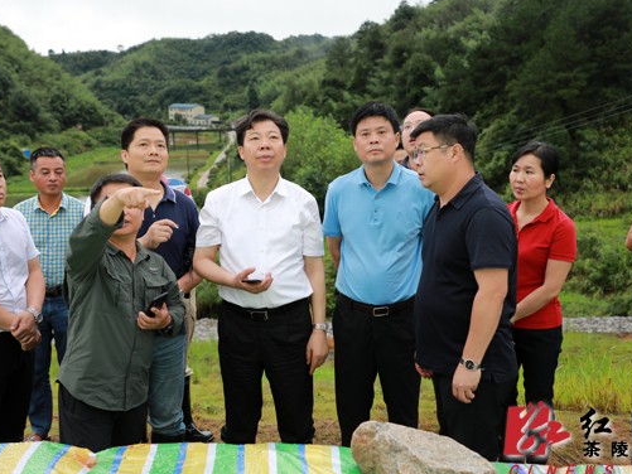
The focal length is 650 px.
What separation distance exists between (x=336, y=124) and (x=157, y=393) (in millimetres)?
35237

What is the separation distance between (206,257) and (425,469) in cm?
159

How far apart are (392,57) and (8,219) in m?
38.6

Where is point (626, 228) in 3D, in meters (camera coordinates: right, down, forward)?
(9.42, -0.25, 19.85)

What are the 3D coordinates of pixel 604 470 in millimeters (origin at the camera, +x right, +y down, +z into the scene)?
(1250, 1013, 2837)

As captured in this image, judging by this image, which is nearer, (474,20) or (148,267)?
(148,267)

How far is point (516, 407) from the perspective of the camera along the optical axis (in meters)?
2.78

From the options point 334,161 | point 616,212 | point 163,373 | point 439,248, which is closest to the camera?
point 439,248

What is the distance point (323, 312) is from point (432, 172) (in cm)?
108

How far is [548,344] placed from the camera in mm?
3460

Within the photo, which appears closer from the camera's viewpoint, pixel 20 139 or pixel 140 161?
pixel 140 161

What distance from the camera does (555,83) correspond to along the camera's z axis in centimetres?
2472

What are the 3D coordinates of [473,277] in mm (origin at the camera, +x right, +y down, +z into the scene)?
(656, 171, 2709)

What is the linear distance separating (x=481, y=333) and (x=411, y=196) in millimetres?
1012

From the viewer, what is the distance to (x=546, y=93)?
2464cm

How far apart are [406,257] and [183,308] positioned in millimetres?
1170

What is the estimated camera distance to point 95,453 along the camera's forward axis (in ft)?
9.62

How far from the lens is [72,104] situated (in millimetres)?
55030

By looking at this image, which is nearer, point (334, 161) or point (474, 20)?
point (334, 161)

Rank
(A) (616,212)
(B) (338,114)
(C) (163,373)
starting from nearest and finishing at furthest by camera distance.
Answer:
(C) (163,373), (A) (616,212), (B) (338,114)

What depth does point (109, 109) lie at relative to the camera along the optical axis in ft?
231

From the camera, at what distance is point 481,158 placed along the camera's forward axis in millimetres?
26051

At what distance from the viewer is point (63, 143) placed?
1942 inches
